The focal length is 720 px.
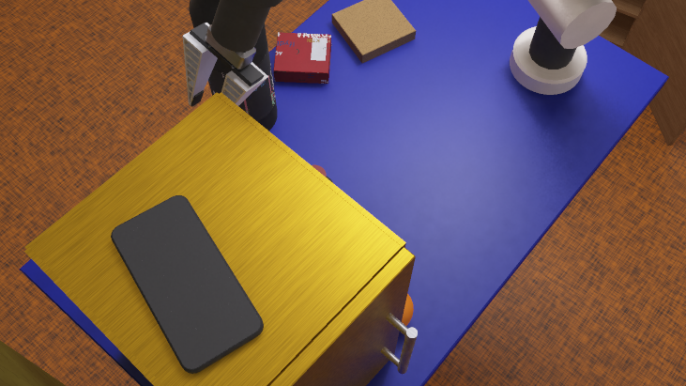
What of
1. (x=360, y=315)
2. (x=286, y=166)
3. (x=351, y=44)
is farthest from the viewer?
(x=351, y=44)

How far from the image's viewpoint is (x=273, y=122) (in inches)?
42.10

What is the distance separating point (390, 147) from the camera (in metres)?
1.056

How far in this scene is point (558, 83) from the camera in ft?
3.518

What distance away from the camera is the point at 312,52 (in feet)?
3.633

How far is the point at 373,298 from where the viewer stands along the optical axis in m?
0.612

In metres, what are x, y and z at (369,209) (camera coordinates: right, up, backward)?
(0.037, -0.024, -1.007)

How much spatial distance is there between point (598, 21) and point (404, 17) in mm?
304

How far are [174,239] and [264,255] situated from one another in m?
0.080

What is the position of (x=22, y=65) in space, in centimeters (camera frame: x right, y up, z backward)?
(-100.1, 39.8, -226.4)

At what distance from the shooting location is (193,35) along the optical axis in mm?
787

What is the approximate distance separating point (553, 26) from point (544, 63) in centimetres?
9.6

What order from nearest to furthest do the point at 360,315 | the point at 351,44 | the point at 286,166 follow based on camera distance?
the point at 360,315 → the point at 286,166 → the point at 351,44

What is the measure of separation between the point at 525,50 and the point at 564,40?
11.4 centimetres

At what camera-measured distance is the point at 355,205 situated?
2.145 feet

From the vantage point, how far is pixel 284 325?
60.0 centimetres

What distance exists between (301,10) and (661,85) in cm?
147.2

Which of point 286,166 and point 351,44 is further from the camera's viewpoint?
point 351,44

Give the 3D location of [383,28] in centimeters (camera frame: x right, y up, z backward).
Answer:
(6.4, 25.9, -113.7)

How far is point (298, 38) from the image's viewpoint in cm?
112.1

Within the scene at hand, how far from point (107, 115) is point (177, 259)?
5.506 feet
